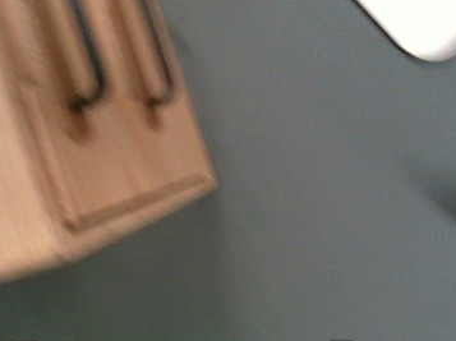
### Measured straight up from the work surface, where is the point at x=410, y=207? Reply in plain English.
The point at x=410, y=207 is 0.0 cm above the work surface.

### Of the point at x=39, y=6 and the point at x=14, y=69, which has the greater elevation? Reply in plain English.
Of the point at x=39, y=6 and the point at x=14, y=69, the point at x=14, y=69 is higher.

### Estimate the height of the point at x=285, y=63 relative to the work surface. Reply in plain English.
Relative to the work surface, the height of the point at x=285, y=63 is 0.0 cm.

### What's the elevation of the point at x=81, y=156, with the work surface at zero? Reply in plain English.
The point at x=81, y=156 is 27.1 cm above the work surface.

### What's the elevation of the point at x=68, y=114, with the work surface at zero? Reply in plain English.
Measured up from the work surface, the point at x=68, y=114 is at 27.0 cm.

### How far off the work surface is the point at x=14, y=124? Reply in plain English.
The point at x=14, y=124 is 32.3 cm above the work surface.

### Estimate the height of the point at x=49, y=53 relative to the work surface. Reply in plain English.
The point at x=49, y=53 is 27.1 cm above the work surface.

